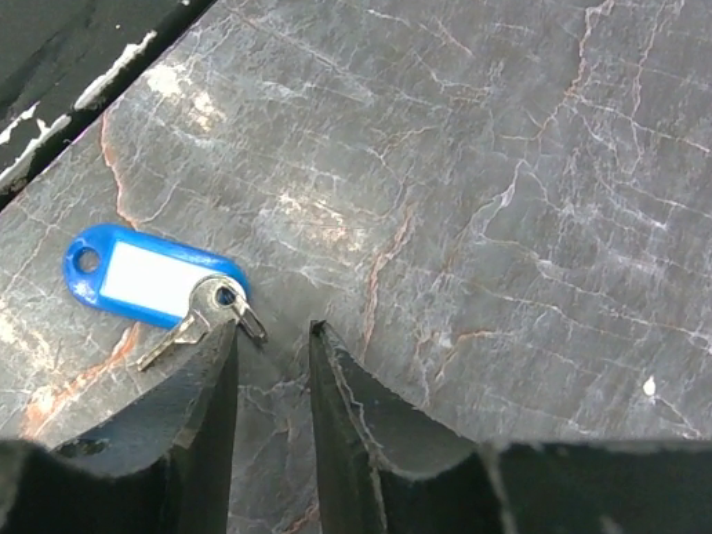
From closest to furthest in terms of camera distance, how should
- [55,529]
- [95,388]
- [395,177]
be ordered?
1. [55,529]
2. [95,388]
3. [395,177]

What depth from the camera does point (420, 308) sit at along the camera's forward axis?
0.536ft

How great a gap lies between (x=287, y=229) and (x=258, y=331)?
0.028 metres

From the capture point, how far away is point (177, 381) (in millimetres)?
100

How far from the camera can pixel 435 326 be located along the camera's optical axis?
0.164 meters

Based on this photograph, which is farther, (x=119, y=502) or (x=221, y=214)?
(x=221, y=214)

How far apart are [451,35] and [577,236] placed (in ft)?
0.218

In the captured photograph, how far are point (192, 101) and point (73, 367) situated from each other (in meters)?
0.077

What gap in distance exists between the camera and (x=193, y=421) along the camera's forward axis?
8.3 cm

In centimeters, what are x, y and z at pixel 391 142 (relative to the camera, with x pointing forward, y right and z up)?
(16.6, 0.9, 3.4)

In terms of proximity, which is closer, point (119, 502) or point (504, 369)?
point (119, 502)

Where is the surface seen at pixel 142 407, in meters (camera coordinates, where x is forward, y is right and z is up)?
(0.087, -0.032, -0.021)

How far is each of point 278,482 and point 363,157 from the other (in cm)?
8.9

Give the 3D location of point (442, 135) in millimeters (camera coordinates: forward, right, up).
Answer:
(169, 23, 36)

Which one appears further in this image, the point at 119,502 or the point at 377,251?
the point at 377,251

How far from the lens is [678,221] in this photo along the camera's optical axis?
0.591 ft

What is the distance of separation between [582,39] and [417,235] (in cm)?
7.6

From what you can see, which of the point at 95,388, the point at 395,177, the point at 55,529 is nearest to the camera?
the point at 55,529

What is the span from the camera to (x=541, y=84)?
17.6 centimetres

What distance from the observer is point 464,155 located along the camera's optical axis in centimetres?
17.0

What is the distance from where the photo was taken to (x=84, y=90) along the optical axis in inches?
5.94

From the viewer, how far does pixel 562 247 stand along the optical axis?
0.567 feet

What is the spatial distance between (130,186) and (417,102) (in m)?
0.082
